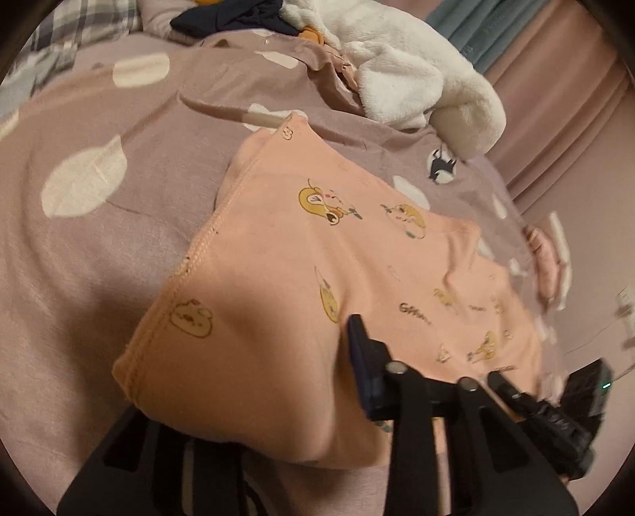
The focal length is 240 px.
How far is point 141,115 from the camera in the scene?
0.405ft

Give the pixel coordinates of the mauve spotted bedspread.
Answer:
(79, 258)

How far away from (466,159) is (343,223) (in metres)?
0.447

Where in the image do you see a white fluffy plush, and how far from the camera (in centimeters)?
(412, 67), 27.8 centimeters

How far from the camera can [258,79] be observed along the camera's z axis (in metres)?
0.201

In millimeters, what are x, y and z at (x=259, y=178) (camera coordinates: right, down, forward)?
(-31, -43, 122)

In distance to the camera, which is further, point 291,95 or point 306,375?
point 291,95

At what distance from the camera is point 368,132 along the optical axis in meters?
0.286

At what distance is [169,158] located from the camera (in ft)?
0.398

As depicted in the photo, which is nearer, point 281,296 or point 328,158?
point 281,296

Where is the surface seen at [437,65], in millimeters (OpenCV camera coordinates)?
(203, -329, 277)

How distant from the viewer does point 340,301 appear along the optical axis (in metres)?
0.110

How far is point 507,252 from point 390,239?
0.453m

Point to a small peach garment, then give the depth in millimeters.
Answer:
(301, 285), 95 millimeters

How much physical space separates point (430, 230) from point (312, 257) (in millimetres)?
133

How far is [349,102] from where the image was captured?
311mm

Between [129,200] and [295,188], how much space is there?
0.092 m

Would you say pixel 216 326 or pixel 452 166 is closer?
pixel 216 326

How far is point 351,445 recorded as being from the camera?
7.5cm

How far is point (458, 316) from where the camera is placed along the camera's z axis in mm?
160
